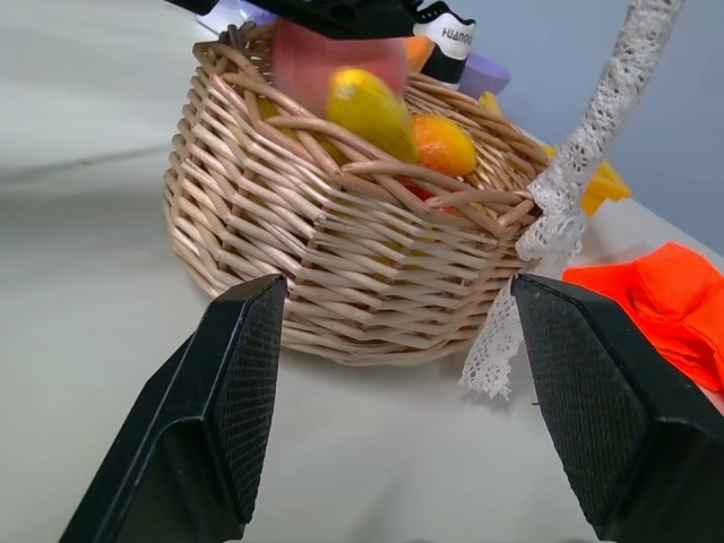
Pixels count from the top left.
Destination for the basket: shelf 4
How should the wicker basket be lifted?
Gently, keeping it upright
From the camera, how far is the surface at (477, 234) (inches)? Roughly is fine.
About 7 in.
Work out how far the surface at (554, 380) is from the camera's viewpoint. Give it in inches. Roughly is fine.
About 3 in.
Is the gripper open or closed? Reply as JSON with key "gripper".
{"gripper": "open"}
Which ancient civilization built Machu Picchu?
The Inca
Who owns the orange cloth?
Can't tell from the photo
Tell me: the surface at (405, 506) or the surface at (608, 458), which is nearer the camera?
The surface at (608, 458).
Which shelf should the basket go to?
The basket should go to shelf 4.
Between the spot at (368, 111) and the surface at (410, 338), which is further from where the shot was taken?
The surface at (410, 338).
